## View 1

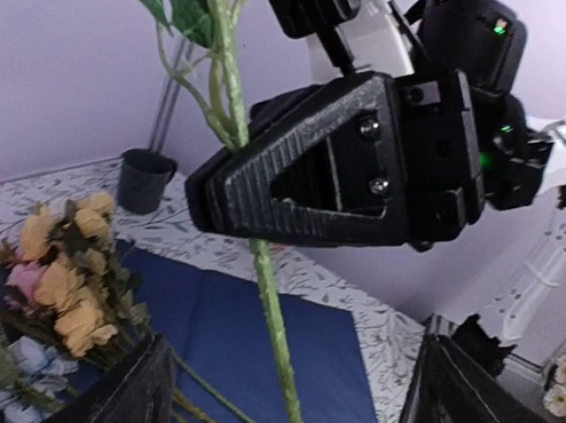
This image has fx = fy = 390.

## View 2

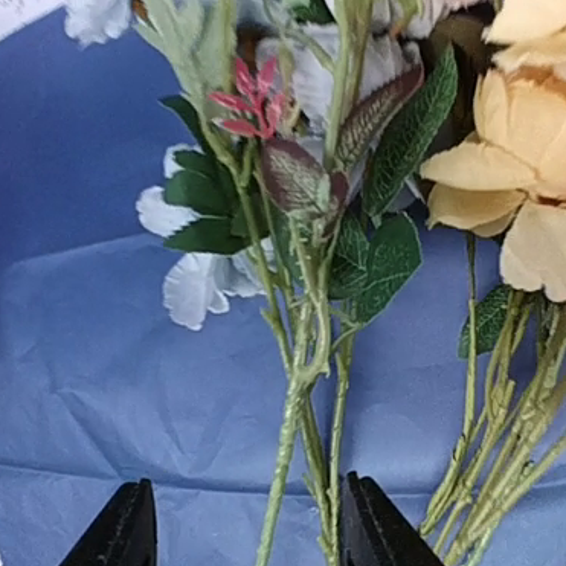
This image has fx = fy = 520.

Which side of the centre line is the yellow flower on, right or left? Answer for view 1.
left

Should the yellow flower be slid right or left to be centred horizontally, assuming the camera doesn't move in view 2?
left

